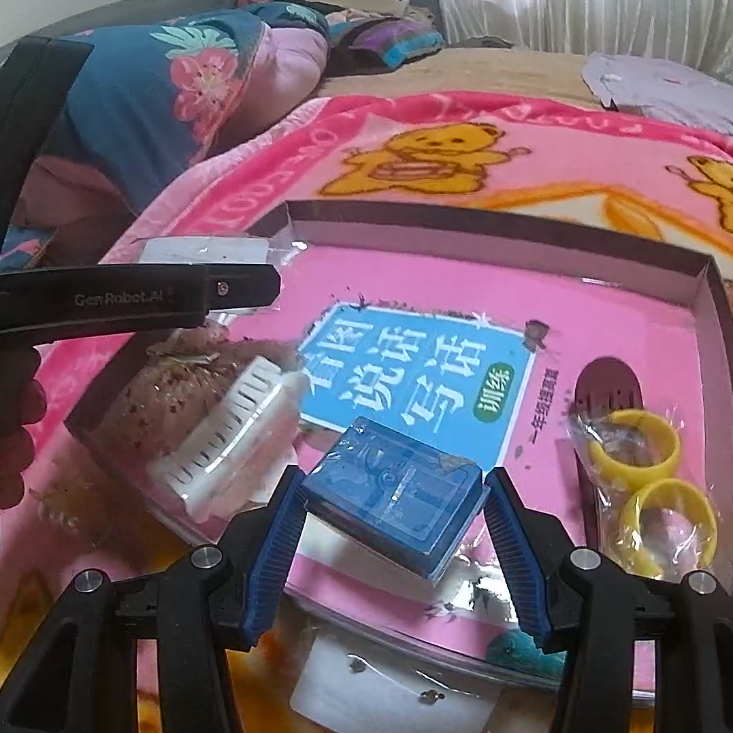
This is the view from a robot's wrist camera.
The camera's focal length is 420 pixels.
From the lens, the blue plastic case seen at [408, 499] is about 10 cm away.
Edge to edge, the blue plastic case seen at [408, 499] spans 4 cm.
